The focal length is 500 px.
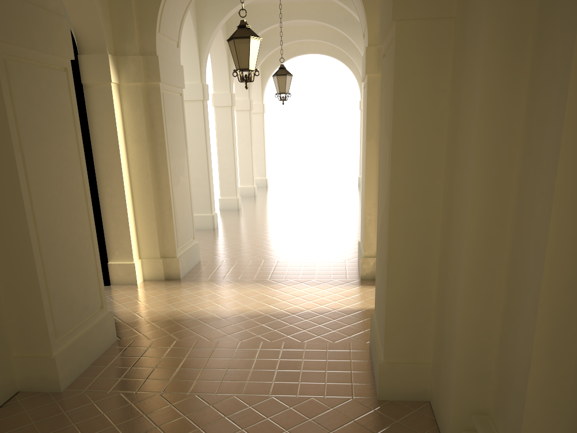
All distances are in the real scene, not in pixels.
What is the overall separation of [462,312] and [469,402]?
2.61ft

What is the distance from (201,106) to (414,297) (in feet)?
35.9

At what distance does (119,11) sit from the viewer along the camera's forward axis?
29.9ft

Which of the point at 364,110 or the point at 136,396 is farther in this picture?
the point at 364,110

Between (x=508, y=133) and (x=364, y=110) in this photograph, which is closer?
(x=508, y=133)

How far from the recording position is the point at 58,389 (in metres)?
5.41

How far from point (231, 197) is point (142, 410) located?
46.1 feet

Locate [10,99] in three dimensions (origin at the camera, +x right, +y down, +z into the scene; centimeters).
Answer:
(-269, -111, 513)

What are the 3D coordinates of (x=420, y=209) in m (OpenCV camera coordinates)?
(1.23, -0.06, 4.77)

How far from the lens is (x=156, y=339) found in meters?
6.86

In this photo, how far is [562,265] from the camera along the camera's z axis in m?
3.00

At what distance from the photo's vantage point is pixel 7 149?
5060 millimetres

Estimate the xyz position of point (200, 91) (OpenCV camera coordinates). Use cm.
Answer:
(-240, -334, 1442)

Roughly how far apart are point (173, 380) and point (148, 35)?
6.17 metres

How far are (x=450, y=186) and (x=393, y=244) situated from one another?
0.76 meters

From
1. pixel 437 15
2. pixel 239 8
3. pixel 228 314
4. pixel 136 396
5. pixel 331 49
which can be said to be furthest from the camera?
pixel 331 49

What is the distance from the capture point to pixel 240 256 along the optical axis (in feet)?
38.0

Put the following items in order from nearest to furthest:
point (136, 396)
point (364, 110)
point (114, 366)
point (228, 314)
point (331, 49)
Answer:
point (136, 396) → point (114, 366) → point (228, 314) → point (364, 110) → point (331, 49)

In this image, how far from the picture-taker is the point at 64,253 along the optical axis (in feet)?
19.0

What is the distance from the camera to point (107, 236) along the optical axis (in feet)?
31.1

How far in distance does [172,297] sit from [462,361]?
5.89 metres

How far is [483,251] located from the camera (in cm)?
378

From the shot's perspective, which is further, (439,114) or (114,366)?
(114,366)
